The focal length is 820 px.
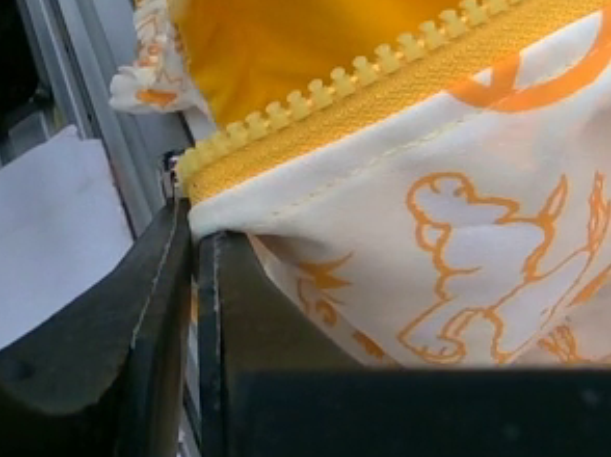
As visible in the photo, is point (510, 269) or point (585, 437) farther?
point (510, 269)

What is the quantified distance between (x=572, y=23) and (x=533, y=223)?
0.111 ft

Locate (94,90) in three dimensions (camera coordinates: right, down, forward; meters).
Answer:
(-0.107, -0.070, 0.401)

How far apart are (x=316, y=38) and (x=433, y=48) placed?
2.7cm

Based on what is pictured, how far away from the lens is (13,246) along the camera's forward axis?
37.9 centimetres

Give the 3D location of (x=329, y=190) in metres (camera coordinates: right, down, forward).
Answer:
(0.003, -0.006, 0.124)

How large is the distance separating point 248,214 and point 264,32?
0.115ft

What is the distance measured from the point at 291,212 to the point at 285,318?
1.31 inches

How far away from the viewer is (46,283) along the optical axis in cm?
36.5

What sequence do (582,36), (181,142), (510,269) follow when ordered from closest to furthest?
(582,36) < (510,269) < (181,142)

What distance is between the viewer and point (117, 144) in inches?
14.99

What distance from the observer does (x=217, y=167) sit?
4.90 inches

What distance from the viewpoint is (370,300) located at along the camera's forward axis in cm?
14.0

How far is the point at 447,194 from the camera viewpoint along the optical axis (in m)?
0.129

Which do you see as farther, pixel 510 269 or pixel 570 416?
pixel 510 269

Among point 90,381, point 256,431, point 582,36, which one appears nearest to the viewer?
point 256,431

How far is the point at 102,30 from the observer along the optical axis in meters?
0.414

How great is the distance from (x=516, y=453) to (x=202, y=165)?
0.320 ft

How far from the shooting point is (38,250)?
373mm

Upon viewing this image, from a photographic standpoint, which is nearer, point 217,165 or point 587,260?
point 217,165

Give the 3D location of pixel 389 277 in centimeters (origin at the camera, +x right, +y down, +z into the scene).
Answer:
(1.4, 0.8, 13.7)

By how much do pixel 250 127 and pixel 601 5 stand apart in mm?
57

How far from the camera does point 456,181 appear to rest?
0.420 feet
